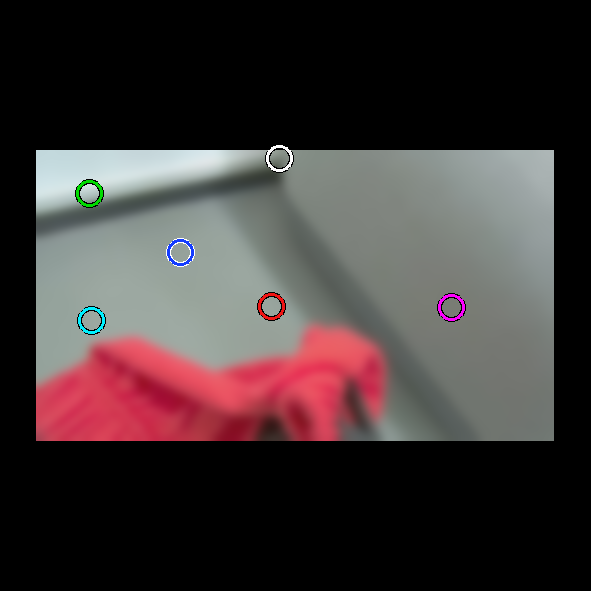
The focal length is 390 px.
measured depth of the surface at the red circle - 61.1 centimetres.
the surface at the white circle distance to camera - 71.9 centimetres.
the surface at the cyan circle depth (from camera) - 50.5 centimetres.
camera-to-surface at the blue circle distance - 61.8 centimetres.
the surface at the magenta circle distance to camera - 41.9 centimetres.
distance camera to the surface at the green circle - 53.5 centimetres.
